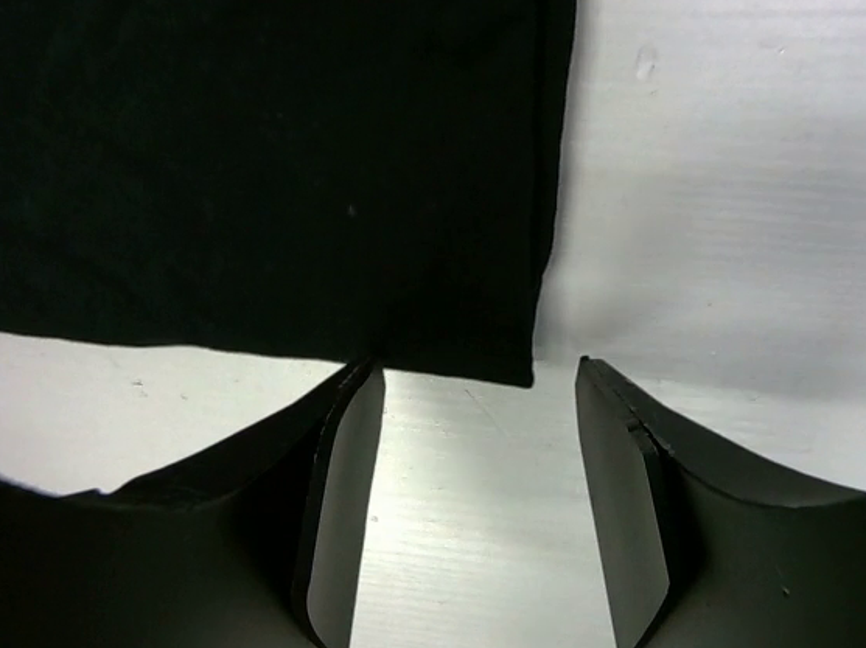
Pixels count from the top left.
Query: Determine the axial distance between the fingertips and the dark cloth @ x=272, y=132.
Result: Approximately 4.0 cm.
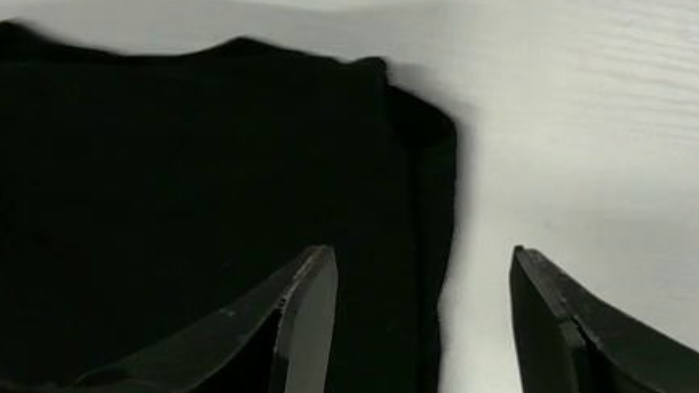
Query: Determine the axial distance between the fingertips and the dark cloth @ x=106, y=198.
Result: Approximately 11.1 cm.
